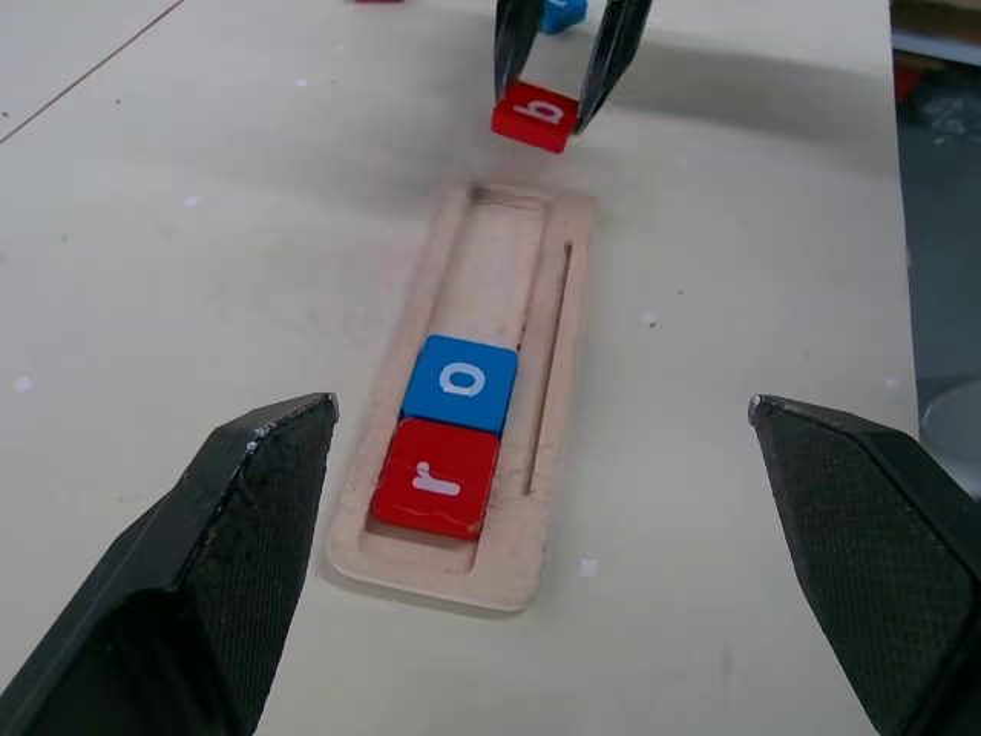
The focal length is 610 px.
(1) Which would take more wrapping paper to cover completely, the blue block at (462, 382) or the wooden tray at (501, 267)?
Solution: the wooden tray
(2) A slot cut to match the width of the blue block at (462, 382) is used for the wooden tray at (501, 267). Is the slot too wide or too narrow for it?
Solution: too narrow
